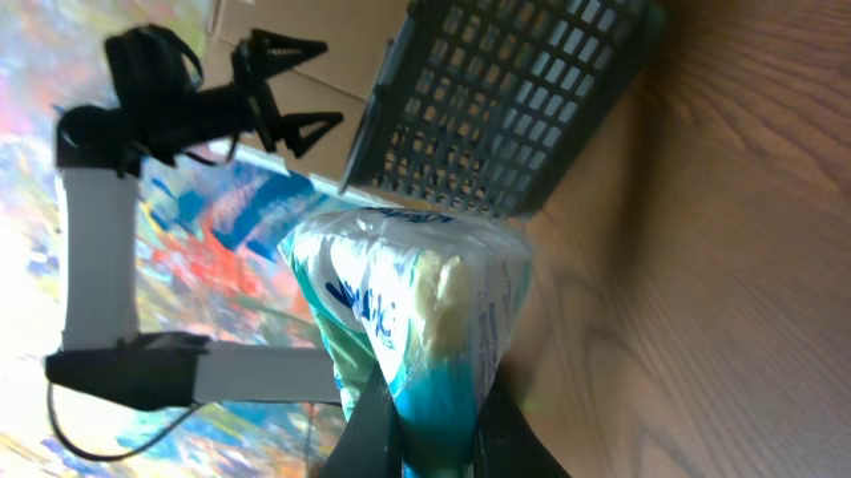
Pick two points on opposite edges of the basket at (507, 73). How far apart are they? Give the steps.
Actual size: about 28.5 cm
Edges: (379, 73), (603, 115)
Apparent size = sqrt((603 - 379)^2 + (115 - 73)^2) = 228 px
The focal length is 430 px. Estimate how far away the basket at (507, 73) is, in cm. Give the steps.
Distance from the camera = focal length * actual size / apparent size = 430 * 28.5 / 228 = 53.8 cm
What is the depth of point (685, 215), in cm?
37.9
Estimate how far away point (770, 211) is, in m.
0.310
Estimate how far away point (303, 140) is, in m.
0.526
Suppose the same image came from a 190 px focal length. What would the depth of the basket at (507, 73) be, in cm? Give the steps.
Distance from the camera = focal length * actual size / apparent size = 190 * 28.5 / 228 = 23.8 cm
